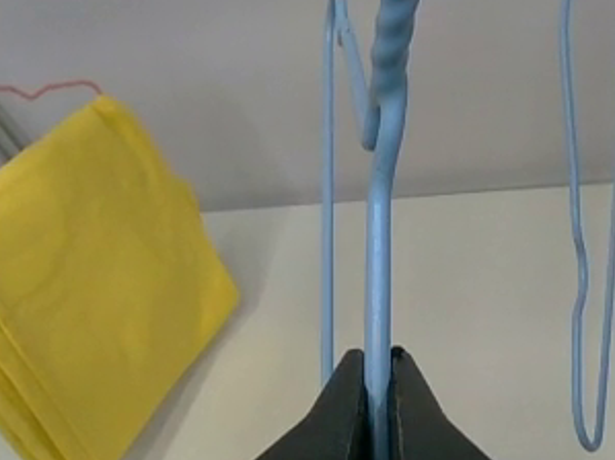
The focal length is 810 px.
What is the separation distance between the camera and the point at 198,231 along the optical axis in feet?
2.71

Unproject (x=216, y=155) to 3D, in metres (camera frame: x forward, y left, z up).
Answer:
(0.980, 0.107, 0.089)

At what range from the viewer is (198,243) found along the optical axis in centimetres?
82.4

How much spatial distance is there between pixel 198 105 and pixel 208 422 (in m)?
0.36

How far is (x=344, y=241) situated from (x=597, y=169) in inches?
11.08

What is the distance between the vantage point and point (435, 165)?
88.0 centimetres

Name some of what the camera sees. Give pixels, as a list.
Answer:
- bare blue hanger (393, 37)

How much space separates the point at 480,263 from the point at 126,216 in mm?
338

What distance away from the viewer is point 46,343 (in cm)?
65.2

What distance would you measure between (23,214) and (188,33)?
0.976ft

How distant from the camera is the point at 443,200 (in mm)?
883

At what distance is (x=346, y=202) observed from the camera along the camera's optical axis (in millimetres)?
936

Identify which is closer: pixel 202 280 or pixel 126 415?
pixel 126 415

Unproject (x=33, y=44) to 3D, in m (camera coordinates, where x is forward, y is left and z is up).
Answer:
(0.941, 0.305, 0.208)

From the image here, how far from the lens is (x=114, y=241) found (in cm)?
73.0

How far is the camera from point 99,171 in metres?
0.73

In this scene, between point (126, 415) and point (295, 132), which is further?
point (295, 132)

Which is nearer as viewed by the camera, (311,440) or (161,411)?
(311,440)
